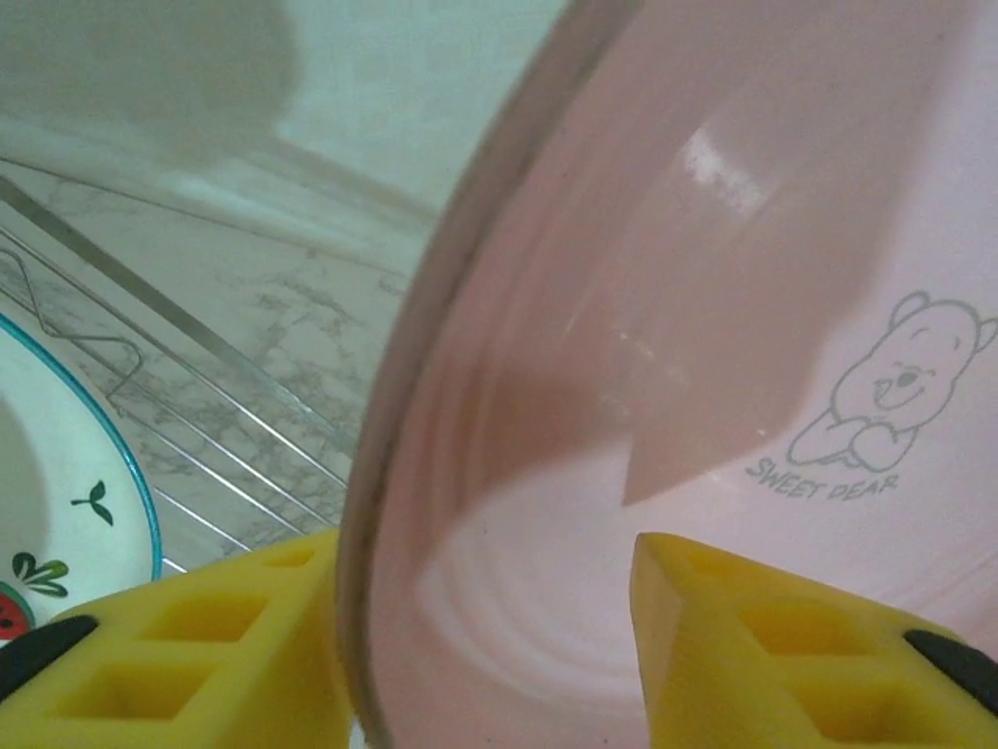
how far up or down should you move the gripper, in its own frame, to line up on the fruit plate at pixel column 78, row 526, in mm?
It's 68 mm down in the gripper's frame.

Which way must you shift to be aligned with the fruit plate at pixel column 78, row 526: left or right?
Left, that's it.

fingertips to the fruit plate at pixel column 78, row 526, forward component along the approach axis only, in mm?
About 75 mm, forward only.

